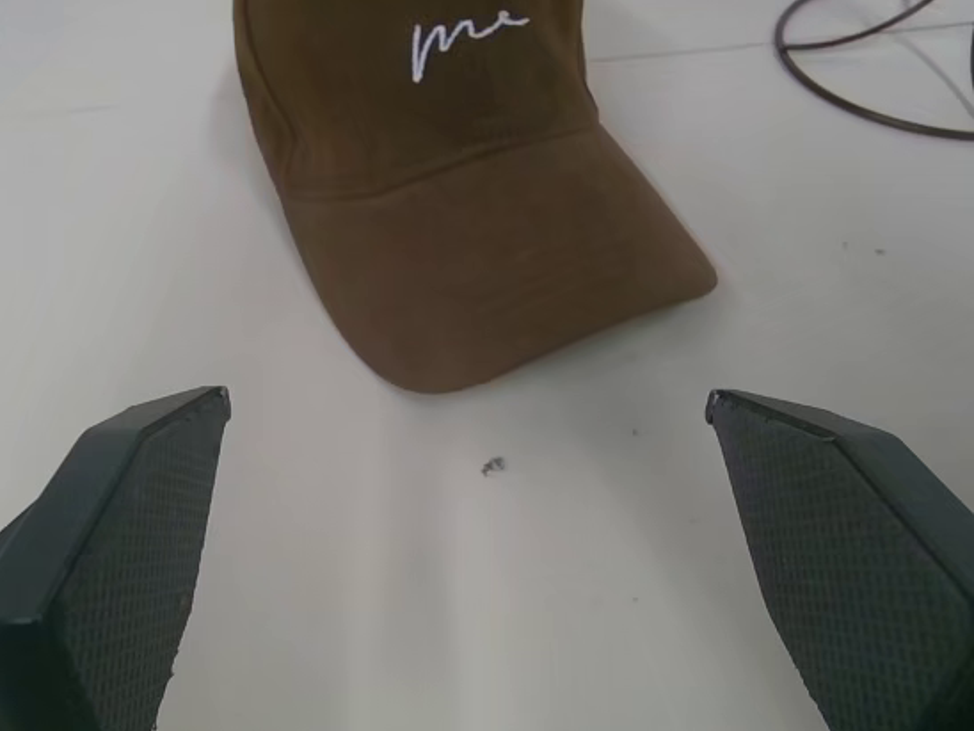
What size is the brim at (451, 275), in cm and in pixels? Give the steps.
True span: about 14.8 cm
Edges: (323, 305), (680, 224)
Span in pixels = sqrt((680 - 323)^2 + (305 - 224)^2) = 366 px
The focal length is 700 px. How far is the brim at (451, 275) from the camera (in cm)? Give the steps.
Depth = focal length * true span / span in pixels = 700 * 14.8 / 366 = 28.3 cm
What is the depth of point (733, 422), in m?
0.10
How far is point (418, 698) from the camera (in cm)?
19.0
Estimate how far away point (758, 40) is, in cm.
36.9
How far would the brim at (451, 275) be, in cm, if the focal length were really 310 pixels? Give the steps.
Depth = focal length * true span / span in pixels = 310 * 14.8 / 366 = 12.5 cm
